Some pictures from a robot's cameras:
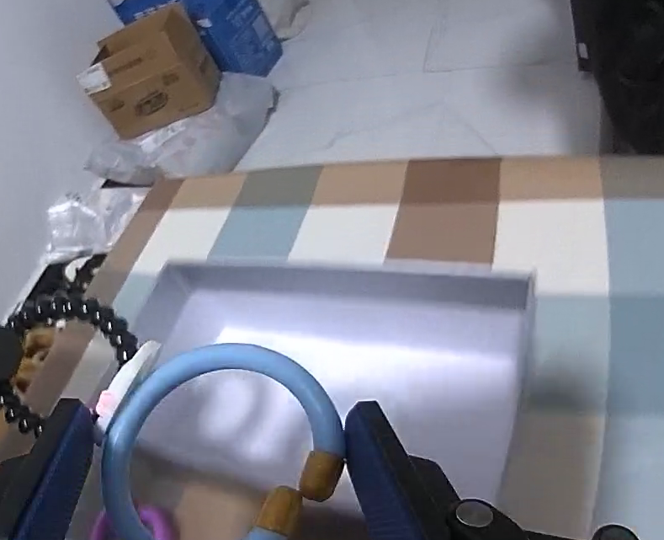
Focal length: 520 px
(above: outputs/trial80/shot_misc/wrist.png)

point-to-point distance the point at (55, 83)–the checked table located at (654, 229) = 123.3 centimeters
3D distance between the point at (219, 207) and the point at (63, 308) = 22.4 centimeters
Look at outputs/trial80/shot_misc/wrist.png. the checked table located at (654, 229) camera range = 24.0 centimeters
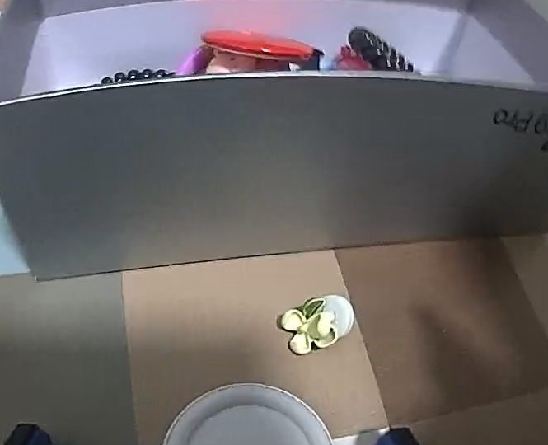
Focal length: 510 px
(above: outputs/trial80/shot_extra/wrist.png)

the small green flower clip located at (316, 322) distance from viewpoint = 13.0 centimeters
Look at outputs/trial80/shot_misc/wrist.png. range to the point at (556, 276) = 24.8 centimeters
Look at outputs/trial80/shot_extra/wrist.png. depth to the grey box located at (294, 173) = 12.7 centimeters
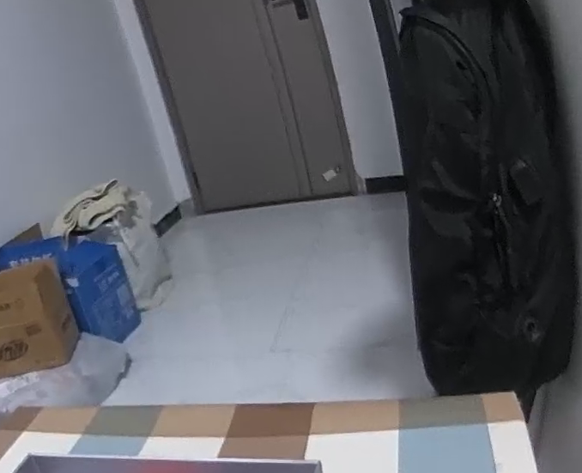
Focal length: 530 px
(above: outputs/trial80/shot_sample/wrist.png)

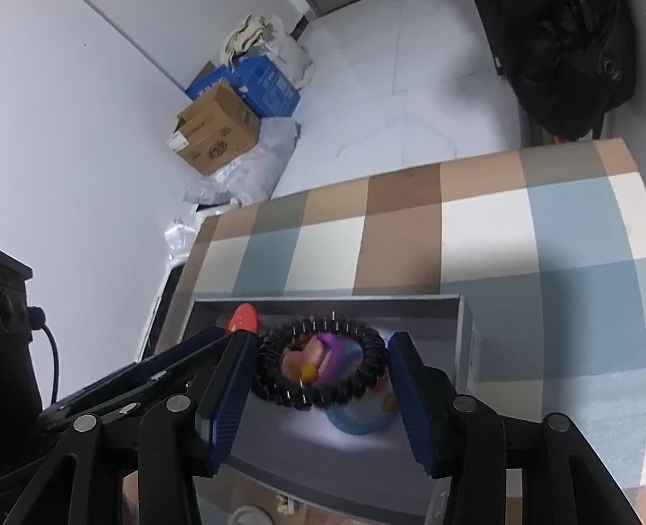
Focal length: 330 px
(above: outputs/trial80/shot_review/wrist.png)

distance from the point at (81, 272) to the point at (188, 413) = 103.3 centimeters
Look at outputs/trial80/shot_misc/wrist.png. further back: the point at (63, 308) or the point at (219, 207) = The point at (219, 207)
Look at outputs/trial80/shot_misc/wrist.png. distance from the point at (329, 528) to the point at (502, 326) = 11.2 centimeters
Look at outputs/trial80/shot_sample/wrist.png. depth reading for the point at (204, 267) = 196.4 centimeters
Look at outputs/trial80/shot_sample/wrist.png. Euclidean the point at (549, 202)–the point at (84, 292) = 119.1 centimeters
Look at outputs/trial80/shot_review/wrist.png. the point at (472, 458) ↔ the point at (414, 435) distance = 2.2 centimeters
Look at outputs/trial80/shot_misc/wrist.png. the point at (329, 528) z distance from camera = 20.5 centimeters
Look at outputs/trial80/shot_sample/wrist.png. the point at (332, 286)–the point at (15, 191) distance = 102.7 centimeters
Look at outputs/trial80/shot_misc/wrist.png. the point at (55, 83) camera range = 105.4 centimeters
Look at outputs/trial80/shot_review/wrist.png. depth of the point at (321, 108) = 121.6 centimeters
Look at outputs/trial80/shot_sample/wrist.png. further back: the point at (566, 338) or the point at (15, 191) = The point at (15, 191)
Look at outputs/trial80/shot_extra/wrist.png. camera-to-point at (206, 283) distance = 14.3 centimeters
